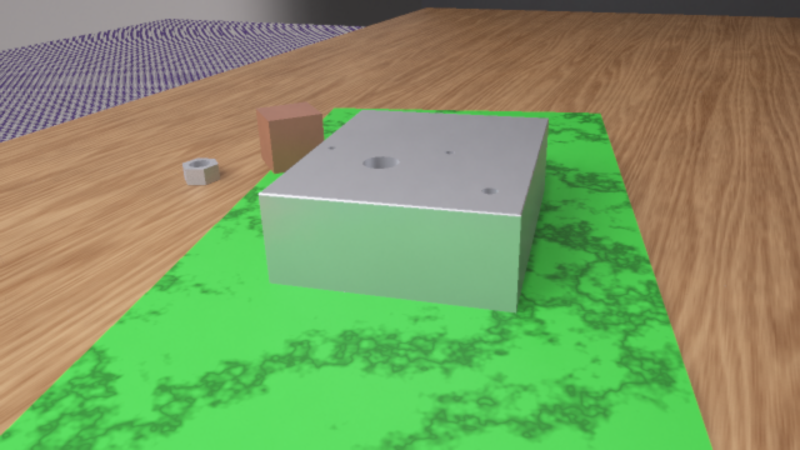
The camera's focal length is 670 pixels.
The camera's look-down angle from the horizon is 25°.
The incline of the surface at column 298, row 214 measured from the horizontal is 90°.
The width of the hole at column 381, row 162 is 2.1 cm.
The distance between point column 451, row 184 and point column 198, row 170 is 24.8 cm.
